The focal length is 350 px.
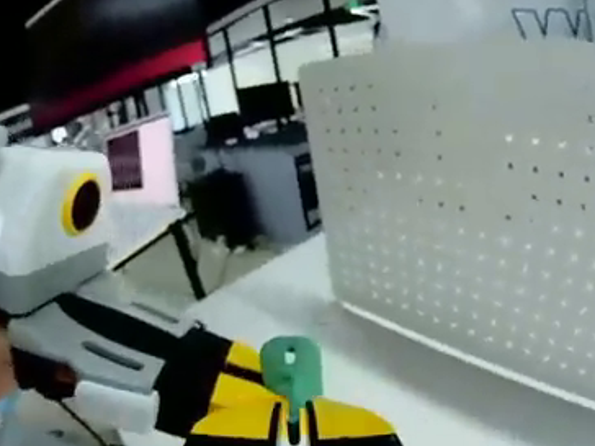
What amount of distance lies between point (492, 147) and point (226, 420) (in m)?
0.311

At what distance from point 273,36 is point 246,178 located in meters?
2.663

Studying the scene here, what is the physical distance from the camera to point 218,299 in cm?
63.7

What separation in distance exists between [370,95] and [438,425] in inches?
14.82

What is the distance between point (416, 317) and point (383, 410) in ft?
0.455

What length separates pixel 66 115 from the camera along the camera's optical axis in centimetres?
72.2

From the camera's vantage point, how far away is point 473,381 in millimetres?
354

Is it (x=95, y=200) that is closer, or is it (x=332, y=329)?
(x=95, y=200)

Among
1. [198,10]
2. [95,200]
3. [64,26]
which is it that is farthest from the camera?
[64,26]

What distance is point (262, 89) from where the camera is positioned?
2.935 metres

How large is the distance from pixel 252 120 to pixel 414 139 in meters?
2.799

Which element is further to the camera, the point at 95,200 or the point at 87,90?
the point at 87,90

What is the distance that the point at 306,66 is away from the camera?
0.419 meters

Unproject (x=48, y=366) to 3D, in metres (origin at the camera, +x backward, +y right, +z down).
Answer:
(-0.098, -0.095, 0.054)

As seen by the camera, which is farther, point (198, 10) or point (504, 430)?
point (198, 10)

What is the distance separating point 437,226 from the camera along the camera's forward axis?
36.5 cm

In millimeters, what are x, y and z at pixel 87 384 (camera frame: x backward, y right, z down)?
(-96, -74, 56)

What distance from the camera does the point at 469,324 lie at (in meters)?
0.371

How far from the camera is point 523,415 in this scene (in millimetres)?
283

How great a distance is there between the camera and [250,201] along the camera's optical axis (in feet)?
9.114

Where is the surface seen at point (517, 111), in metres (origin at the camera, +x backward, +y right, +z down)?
(-0.251, 0.194, -0.100)

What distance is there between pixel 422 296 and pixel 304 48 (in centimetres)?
423.6

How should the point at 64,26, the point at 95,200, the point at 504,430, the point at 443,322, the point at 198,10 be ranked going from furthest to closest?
1. the point at 64,26
2. the point at 198,10
3. the point at 443,322
4. the point at 504,430
5. the point at 95,200
